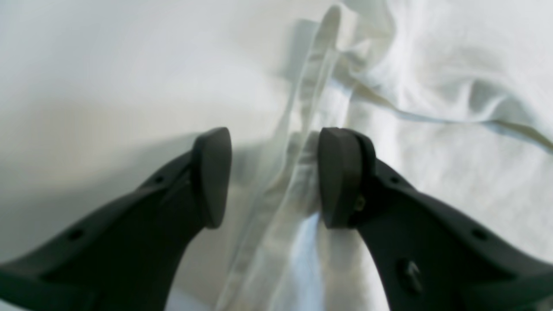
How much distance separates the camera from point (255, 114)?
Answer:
13.1 cm
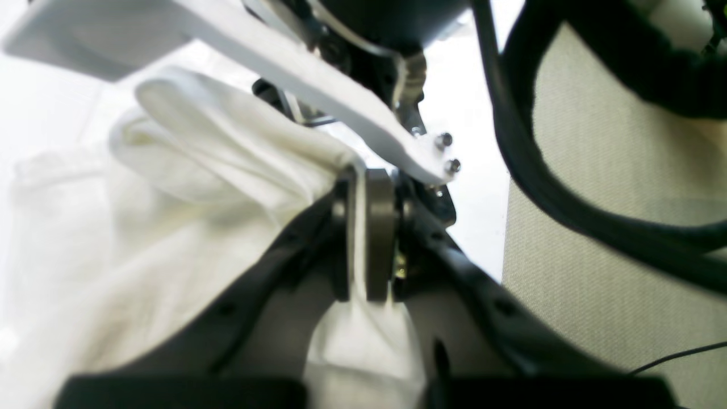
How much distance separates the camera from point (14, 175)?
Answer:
13.2 cm
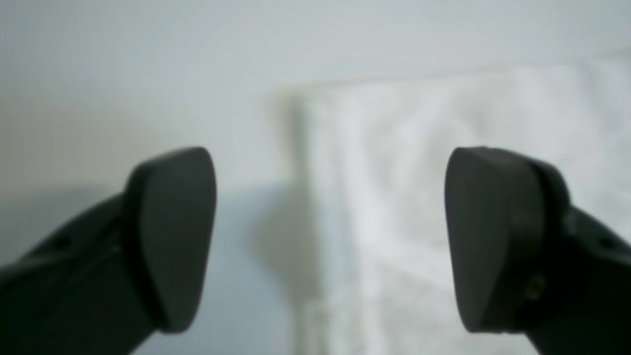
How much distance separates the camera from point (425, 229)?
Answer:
15.8 cm
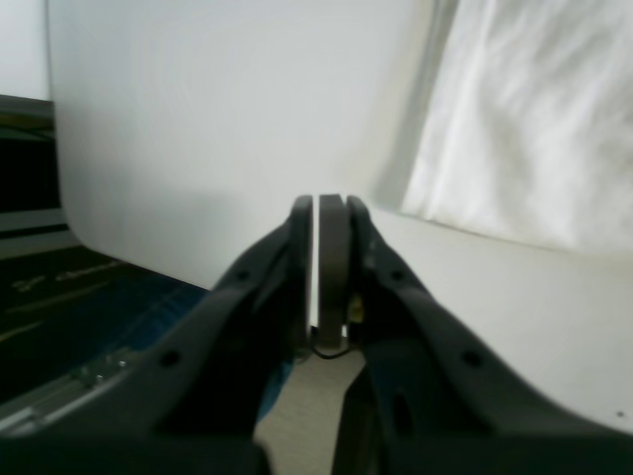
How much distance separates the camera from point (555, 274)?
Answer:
17.5 cm
